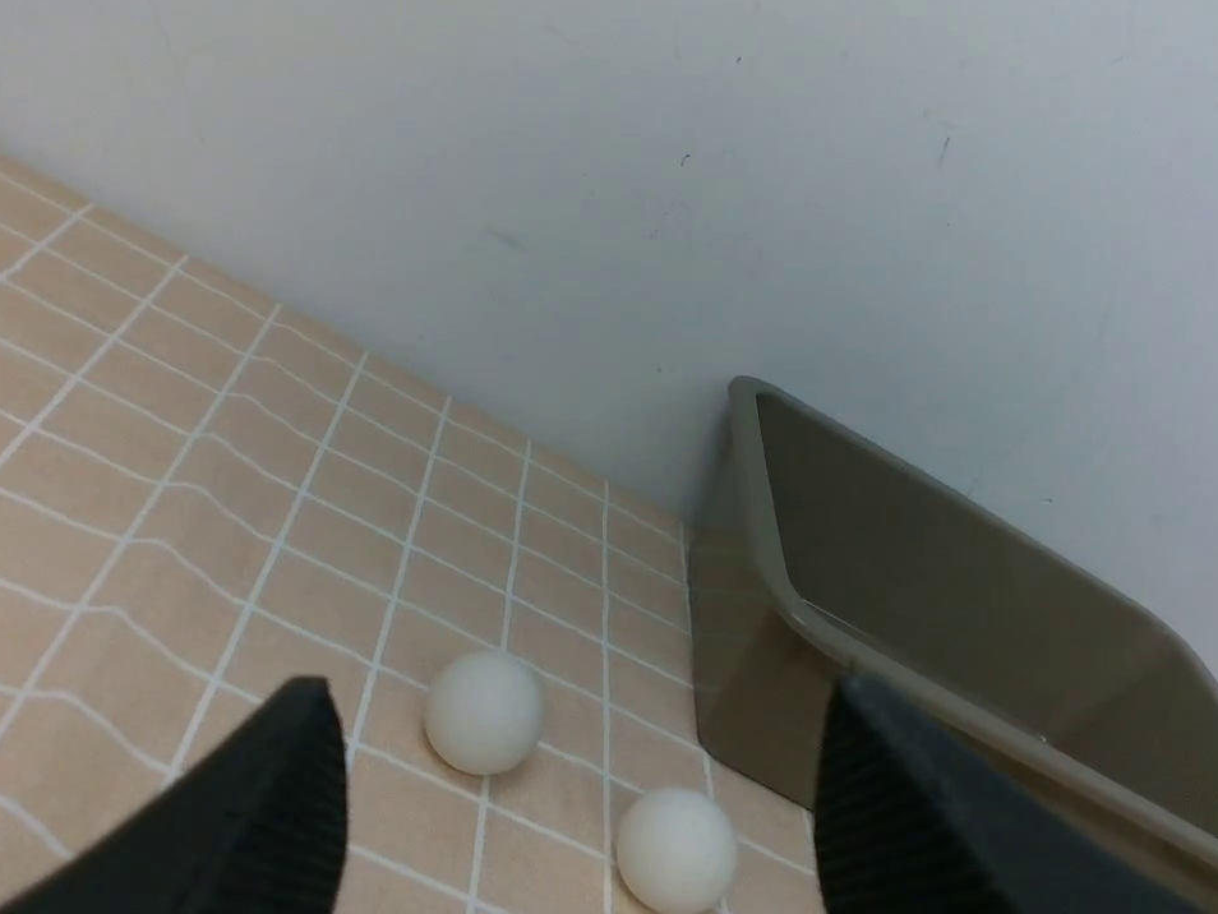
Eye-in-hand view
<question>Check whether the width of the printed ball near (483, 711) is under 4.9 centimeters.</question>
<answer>yes</answer>
